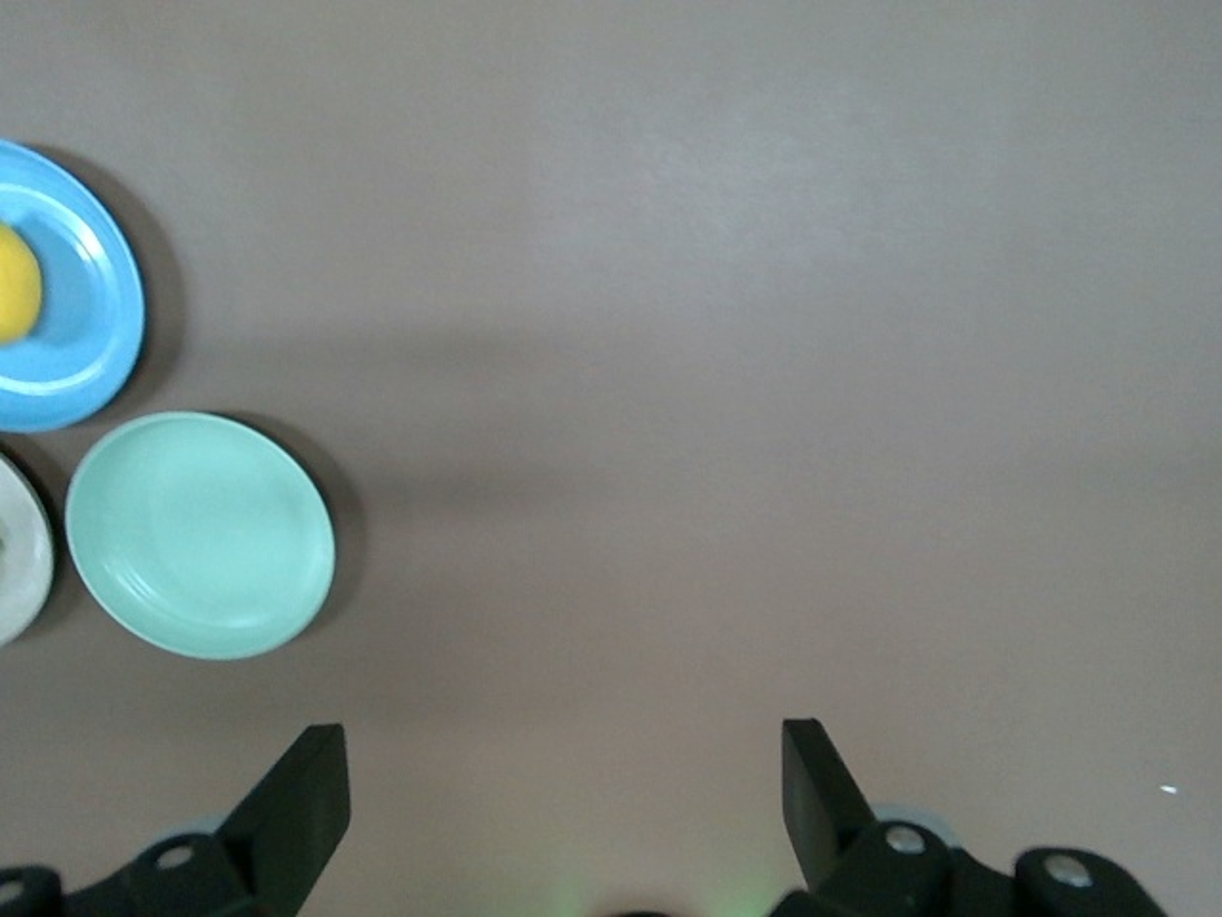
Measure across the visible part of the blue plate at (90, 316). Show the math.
Real size ≈ 16.8 cm
Opposite edges: (73, 176), (73, 423)
Size in the image = 423 − 176 = 247 px
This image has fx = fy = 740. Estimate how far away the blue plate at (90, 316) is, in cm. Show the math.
Distance from the camera = focal length × real size / size in the image = 740 × 16.8 / 247 = 50.3 cm
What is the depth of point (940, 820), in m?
0.668
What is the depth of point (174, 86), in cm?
48.9
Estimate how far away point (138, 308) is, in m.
0.507
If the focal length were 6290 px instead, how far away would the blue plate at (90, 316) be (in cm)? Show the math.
Distance from the camera = focal length × real size / size in the image = 6290 × 16.8 / 247 = 427.8 cm
